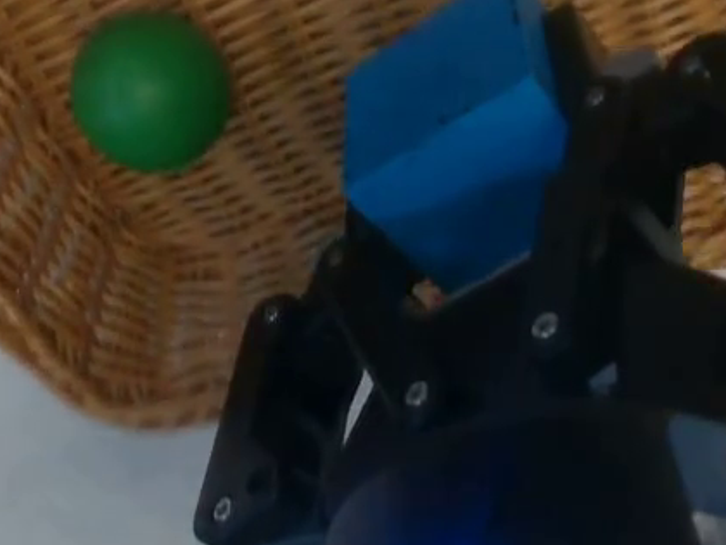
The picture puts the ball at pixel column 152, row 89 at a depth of 276 millimeters.
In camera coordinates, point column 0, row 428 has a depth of 422 millimeters.
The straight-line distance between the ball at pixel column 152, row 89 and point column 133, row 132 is 13 millimeters.
